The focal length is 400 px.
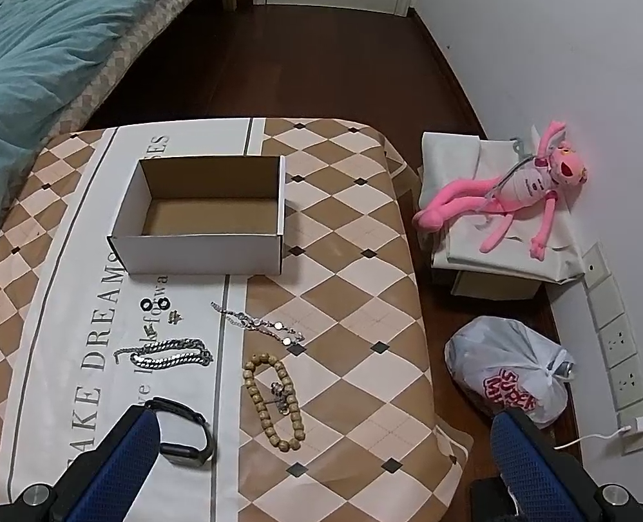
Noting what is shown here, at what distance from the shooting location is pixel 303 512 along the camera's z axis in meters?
0.290

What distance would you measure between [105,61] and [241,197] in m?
0.576

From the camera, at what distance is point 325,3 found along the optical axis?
2050 mm

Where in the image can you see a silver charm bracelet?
(257, 322)

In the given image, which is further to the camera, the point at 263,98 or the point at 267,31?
the point at 267,31

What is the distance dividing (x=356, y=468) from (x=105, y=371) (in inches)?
10.34

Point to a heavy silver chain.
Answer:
(167, 353)

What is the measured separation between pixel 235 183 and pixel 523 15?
1066mm

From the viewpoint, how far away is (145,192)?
452 millimetres

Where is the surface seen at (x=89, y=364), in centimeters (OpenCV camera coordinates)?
(-24.0, 10.2, 35.0)

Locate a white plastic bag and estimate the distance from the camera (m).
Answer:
[511,374], 0.671 m

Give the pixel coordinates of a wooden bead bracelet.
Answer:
[275, 403]

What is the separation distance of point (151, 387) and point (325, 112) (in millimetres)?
1243

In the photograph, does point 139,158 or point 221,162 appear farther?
point 139,158

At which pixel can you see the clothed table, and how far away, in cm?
(347, 271), 44.2 cm

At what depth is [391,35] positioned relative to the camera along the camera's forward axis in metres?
1.910

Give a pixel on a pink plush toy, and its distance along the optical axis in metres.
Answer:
(508, 194), 0.847 metres

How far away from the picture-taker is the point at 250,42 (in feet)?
5.574

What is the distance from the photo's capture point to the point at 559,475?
0.221 ft

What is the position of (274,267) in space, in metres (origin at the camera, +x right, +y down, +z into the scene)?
(-0.049, 0.007, 0.418)

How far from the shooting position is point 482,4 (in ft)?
3.848

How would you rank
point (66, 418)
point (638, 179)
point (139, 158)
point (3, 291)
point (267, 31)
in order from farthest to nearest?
point (267, 31) > point (638, 179) > point (139, 158) > point (3, 291) > point (66, 418)

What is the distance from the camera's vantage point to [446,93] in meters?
1.578
